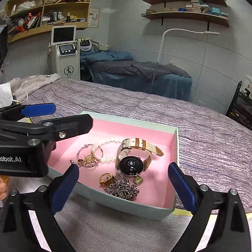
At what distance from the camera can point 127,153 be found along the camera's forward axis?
20.9 cm

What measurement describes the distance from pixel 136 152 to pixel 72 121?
0.147 meters

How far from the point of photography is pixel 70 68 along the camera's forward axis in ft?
4.255

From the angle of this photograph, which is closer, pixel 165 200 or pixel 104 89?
pixel 165 200

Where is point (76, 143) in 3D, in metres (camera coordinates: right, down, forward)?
(-0.103, 0.035, 0.231)

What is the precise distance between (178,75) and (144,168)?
0.963m

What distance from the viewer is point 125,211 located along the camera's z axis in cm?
11.8

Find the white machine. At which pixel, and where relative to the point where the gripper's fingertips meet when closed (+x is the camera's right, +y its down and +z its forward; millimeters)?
(68, 60), offset (-731, -883, 1090)

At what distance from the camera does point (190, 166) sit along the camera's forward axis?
183mm

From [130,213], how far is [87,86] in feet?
1.770

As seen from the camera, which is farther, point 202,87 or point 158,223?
point 202,87

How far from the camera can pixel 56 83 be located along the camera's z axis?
1.748 feet

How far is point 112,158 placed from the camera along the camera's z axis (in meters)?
0.202

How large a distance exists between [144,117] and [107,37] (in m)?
2.935

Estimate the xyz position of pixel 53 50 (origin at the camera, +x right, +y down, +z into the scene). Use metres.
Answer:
(-0.899, -0.965, 1.062)

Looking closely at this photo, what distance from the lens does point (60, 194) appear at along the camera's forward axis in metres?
0.066

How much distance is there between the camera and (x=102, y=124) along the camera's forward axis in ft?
0.821

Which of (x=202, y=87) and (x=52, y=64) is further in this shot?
(x=52, y=64)
